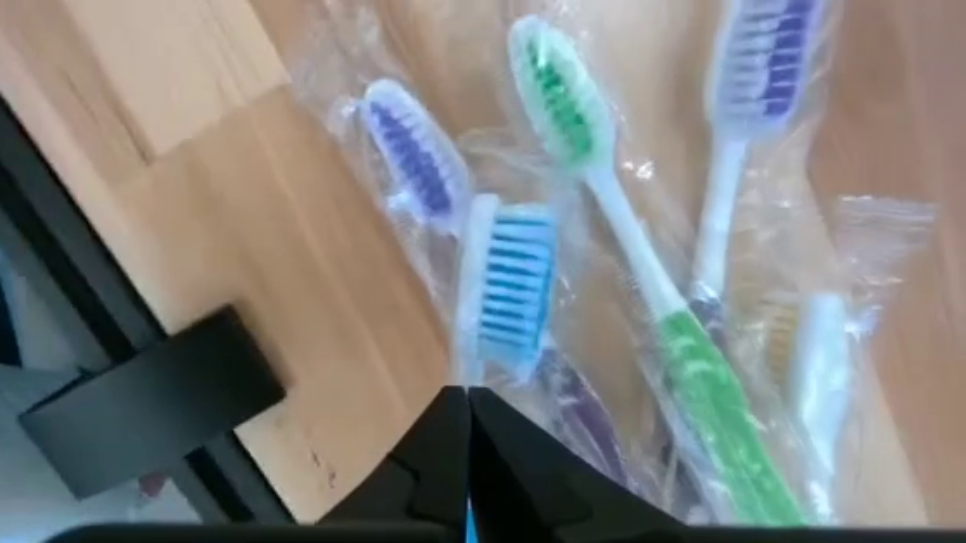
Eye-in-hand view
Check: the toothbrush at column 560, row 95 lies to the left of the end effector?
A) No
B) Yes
A) No

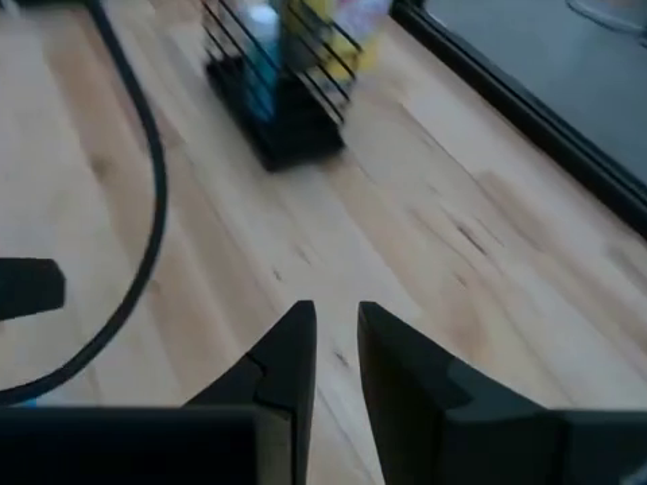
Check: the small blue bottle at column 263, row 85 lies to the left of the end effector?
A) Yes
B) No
A) Yes

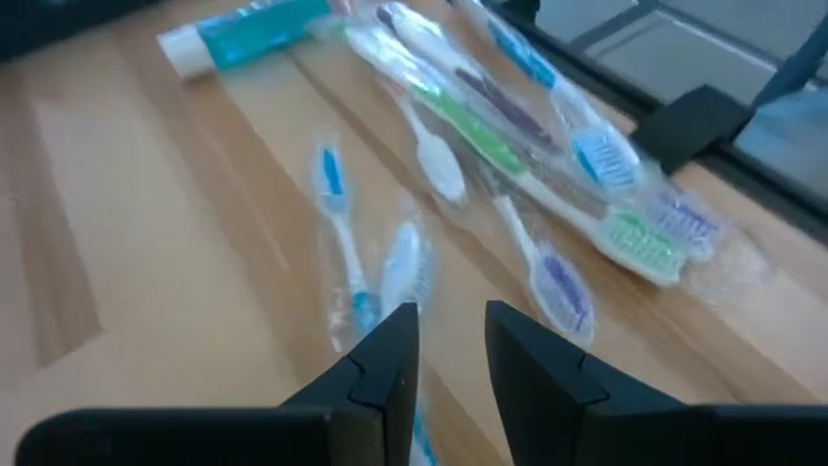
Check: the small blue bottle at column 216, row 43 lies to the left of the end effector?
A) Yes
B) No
A) Yes

